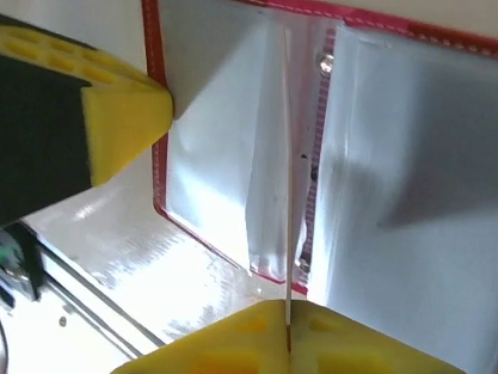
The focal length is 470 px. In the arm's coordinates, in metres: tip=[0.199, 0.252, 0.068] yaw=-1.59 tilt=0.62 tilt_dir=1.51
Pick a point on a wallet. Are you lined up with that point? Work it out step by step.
Wallet: pixel (450, 182)
Where the gripper would land, going straight down: (392, 218)
Gap right in the image: about 0.014 m
Gap up in the image: about 0.015 m
Image right, in the arm's axes = (cos(yaw), sin(yaw)) = (cos(-1.59), sin(-1.59)) = (-0.019, -1.000)
Image up, in the arm's axes = (-sin(yaw), cos(yaw)) = (1.000, -0.019)
Move = gap right * image right + gap up * image up = 0.014 * (-0.019, -1.000) + 0.015 * (1.000, -0.019) = (0.015, -0.014) m
Target = tip + move = (0.199, 0.252) + (0.015, -0.014) = (0.214, 0.238) m
Length of the move = sqrt(0.015^2 + (-0.014)^2) = 0.021 m
Lined up (within 0.02 m)? 0.021 >= 0.02, so no
